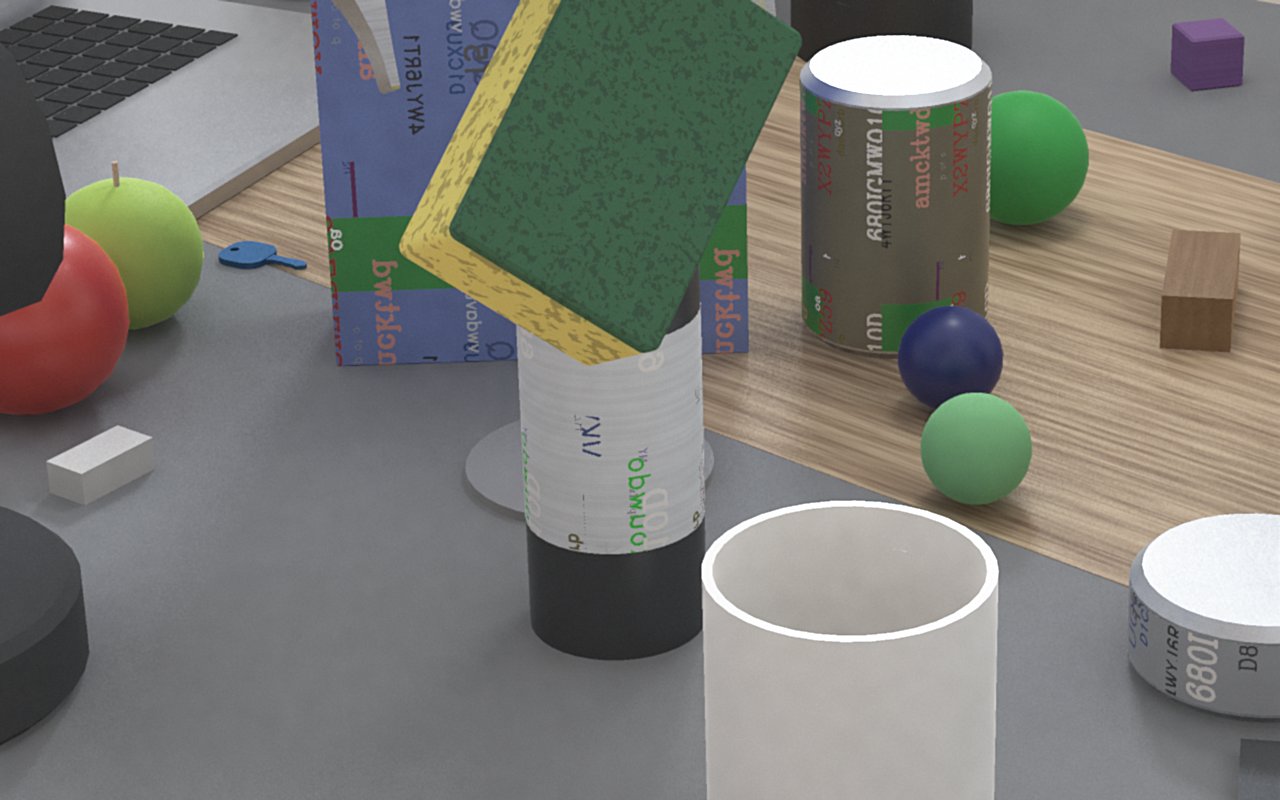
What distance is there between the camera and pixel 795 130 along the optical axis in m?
1.592

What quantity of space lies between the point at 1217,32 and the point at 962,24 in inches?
4.84

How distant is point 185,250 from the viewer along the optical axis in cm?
139.0

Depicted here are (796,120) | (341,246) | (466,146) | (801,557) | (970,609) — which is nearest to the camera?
(466,146)

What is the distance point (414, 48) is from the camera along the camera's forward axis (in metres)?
1.316

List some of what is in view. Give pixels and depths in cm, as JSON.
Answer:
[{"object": "mug", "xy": [850, 688], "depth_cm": 98.8}, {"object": "sponge", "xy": [600, 164], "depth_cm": 78.9}]

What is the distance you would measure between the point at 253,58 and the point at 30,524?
52.6 centimetres

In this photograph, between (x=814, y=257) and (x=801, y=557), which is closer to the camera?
(x=801, y=557)

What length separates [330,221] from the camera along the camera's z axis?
134.6 centimetres

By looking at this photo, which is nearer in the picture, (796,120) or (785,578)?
(785,578)

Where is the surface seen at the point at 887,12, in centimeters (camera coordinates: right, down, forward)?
(11.6, -18.2, 164.1)

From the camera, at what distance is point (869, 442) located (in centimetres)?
129.9

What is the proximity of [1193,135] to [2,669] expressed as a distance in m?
0.682

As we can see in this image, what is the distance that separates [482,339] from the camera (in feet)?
4.489

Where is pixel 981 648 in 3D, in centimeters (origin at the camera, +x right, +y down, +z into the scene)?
(9.8, 7.2, 100.6)

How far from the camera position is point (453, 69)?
1.320 metres

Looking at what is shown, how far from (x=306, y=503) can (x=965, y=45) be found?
534 millimetres

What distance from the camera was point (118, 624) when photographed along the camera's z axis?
1.189m
